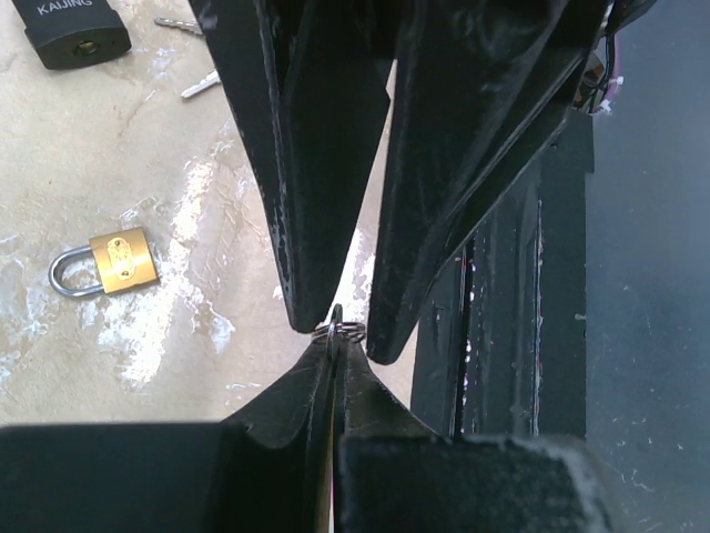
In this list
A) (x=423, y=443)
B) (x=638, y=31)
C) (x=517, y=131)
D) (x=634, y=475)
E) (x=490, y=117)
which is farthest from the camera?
(x=638, y=31)

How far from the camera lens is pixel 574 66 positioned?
81mm

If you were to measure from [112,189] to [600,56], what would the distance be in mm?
476

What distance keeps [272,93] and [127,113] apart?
27.9 centimetres

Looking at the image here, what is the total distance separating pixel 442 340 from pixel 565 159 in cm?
21.9

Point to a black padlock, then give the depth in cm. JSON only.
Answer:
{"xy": [72, 31], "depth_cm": 27.1}

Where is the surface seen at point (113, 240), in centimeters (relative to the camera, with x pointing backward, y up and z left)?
(-26.6, 1.8, 15.4)

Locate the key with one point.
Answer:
(342, 327)

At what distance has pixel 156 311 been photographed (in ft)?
0.906

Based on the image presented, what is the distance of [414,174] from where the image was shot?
0.072 m

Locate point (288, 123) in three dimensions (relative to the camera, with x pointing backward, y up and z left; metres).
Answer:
(-0.079, 0.027, 0.013)

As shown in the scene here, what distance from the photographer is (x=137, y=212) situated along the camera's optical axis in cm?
28.6

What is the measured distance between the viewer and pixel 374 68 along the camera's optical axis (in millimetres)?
103

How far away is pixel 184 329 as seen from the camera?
279mm

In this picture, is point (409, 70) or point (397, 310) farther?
point (397, 310)

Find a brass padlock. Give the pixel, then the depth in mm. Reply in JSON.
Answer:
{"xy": [107, 261], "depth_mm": 263}

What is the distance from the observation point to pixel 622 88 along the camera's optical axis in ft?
1.508

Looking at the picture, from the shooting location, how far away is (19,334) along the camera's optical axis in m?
0.250

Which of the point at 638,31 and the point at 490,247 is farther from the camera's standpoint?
the point at 638,31

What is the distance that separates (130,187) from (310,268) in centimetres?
24.1
